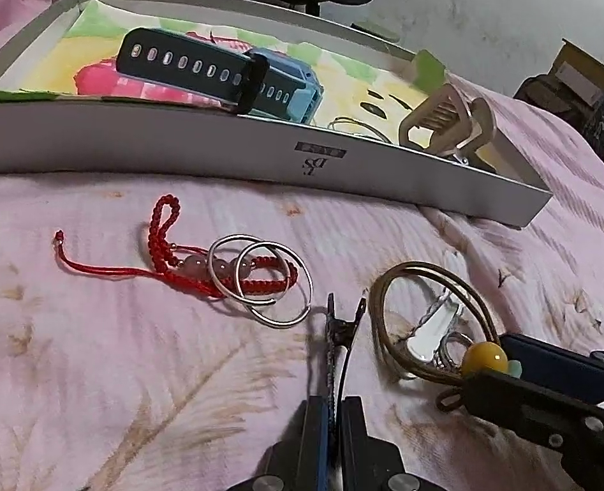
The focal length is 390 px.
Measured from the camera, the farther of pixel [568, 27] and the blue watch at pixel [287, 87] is pixel [568, 27].
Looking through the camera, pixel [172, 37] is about 0.114m away.
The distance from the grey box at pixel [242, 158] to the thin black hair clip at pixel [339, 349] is 0.090m.
